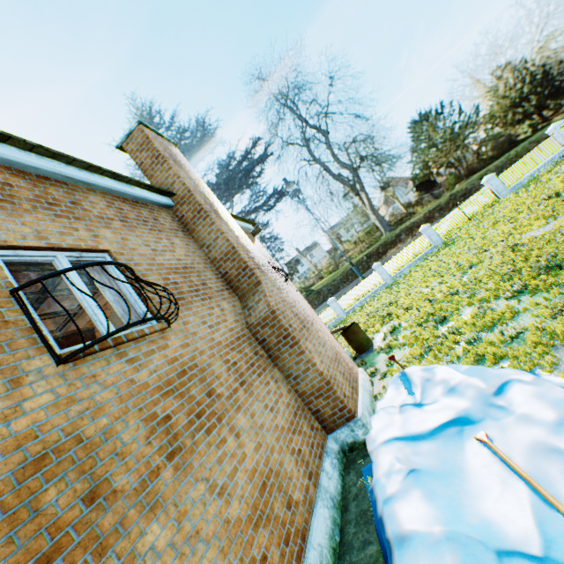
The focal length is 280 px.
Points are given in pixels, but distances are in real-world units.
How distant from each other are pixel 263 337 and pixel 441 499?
5.11 m

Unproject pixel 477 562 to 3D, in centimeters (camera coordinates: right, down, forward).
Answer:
(135, 193, 194)

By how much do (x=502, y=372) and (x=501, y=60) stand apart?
70.9 metres

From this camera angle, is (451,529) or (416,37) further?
(416,37)

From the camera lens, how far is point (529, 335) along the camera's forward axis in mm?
5617

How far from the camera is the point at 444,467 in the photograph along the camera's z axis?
3021mm

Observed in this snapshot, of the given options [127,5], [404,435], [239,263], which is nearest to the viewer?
[404,435]

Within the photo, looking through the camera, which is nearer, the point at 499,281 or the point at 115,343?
the point at 115,343

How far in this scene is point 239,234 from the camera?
30.6 ft

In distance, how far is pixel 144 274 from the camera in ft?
18.3

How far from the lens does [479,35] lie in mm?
49094

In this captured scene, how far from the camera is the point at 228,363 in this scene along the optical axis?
582 cm

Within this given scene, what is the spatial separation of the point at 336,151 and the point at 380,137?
10.8m

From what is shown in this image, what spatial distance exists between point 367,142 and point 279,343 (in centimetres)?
7339

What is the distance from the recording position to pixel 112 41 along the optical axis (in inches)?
2200

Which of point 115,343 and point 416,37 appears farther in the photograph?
point 416,37

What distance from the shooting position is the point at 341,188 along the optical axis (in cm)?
7575

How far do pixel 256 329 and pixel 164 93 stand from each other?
76.5 metres

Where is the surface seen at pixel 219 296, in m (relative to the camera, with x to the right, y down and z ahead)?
(-1.63, 0.38, 7.40)

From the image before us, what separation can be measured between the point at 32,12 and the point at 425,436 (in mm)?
81143

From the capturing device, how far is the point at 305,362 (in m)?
7.00

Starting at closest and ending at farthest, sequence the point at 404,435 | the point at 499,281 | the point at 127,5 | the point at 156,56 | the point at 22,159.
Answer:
the point at 404,435 → the point at 22,159 → the point at 499,281 → the point at 127,5 → the point at 156,56

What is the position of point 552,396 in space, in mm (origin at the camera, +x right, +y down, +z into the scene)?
(2903, 1223, 3021)
